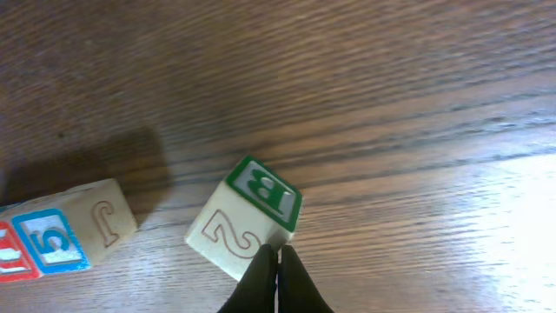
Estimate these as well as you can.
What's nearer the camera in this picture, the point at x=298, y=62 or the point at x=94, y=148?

The point at x=298, y=62

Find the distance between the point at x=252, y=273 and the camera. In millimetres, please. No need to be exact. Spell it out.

Seventy-one millimetres

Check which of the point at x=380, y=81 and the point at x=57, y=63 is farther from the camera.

The point at x=57, y=63

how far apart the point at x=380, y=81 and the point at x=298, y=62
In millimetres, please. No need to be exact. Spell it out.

Thirty millimetres

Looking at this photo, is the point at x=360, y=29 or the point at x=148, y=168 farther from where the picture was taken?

The point at x=148, y=168

